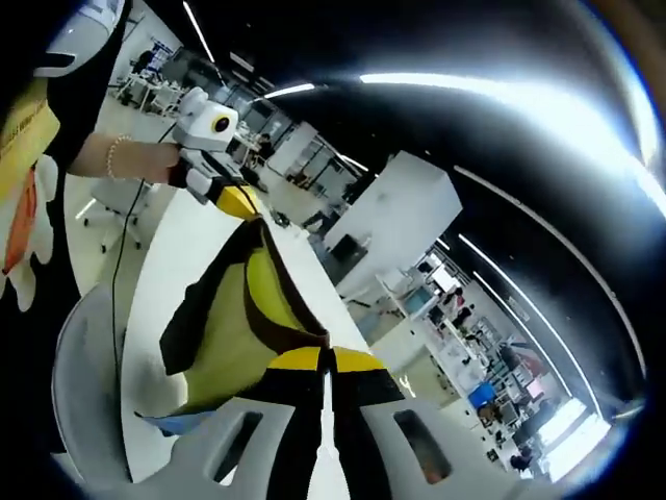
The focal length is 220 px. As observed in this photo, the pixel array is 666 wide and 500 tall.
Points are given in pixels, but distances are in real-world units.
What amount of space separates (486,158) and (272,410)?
9.994 ft

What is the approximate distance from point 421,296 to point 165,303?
245.6 centimetres

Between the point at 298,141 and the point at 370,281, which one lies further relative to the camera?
the point at 298,141

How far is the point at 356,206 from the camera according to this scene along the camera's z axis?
11.667ft

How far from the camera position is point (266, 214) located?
1.75 meters

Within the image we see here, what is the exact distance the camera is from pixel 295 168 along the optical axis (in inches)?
234.91

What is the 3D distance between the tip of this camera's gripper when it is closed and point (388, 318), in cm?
419.3

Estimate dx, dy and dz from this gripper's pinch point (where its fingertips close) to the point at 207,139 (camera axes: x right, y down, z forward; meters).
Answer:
(-0.167, -0.200, 0.099)

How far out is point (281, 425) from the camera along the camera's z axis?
49 mm

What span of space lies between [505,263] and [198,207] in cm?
525.9

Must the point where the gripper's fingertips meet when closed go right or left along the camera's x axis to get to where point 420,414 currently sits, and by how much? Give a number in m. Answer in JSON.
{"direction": "right", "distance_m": 0.017}

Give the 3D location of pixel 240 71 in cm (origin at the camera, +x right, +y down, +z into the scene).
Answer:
(-253.3, -519.1, 440.0)

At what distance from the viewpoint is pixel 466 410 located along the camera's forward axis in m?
1.43

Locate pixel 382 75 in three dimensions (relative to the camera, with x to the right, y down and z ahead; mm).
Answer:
(534, -1744, 1629)

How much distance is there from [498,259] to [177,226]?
5421mm

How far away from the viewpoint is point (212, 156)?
9.87 inches

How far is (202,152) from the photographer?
23.9cm

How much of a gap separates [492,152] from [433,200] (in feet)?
3.86

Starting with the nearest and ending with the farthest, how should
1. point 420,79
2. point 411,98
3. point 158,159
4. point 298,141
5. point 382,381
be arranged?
1. point 382,381
2. point 158,159
3. point 420,79
4. point 411,98
5. point 298,141

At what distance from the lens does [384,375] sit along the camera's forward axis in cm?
7.8

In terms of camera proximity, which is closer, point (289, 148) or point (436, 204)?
point (436, 204)

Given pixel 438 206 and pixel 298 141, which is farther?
pixel 298 141

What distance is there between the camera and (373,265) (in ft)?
10.26

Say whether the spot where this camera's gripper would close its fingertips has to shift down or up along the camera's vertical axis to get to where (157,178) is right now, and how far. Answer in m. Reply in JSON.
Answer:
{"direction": "up", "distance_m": 0.162}

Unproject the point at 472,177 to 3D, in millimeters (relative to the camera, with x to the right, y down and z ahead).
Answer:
(1939, -989, 2386)

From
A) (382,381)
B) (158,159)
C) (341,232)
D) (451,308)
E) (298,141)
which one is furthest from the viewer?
(298,141)

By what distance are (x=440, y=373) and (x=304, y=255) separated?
13.170 feet
